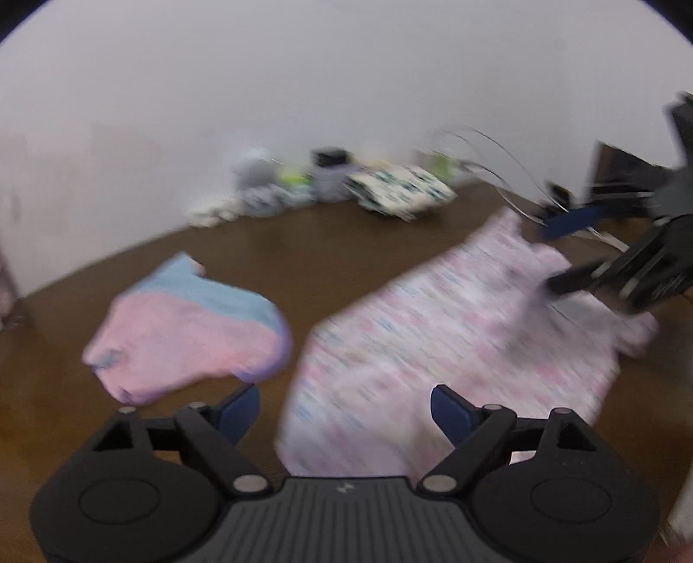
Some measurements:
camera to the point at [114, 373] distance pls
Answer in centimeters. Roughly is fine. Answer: Close to 25 centimeters.
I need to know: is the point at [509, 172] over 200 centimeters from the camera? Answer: No.
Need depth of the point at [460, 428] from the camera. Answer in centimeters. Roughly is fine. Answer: Its depth is about 11 centimeters.
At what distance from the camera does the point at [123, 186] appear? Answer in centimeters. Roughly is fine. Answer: That's 48 centimeters.
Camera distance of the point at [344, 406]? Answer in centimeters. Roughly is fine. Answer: Roughly 23 centimeters.
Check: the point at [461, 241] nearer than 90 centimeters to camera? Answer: Yes.
